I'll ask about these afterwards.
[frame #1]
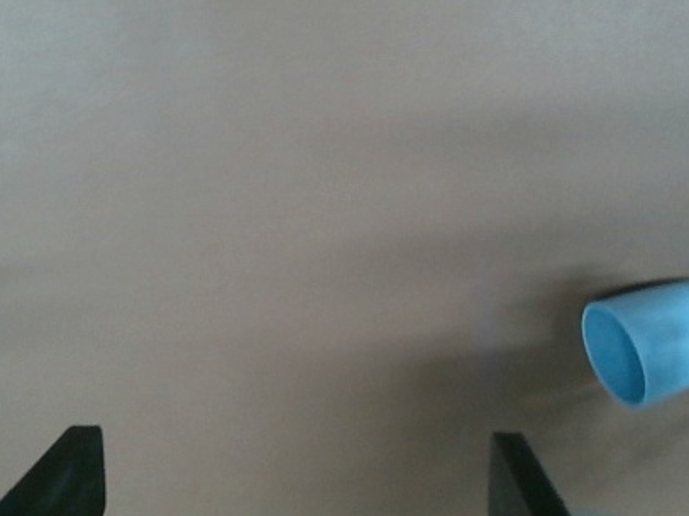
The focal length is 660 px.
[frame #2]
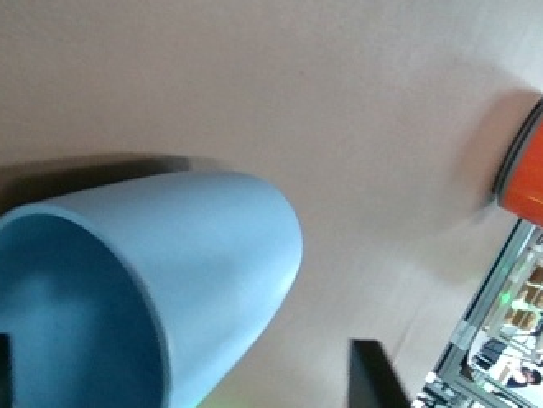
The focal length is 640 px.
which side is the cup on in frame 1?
right
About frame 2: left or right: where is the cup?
left
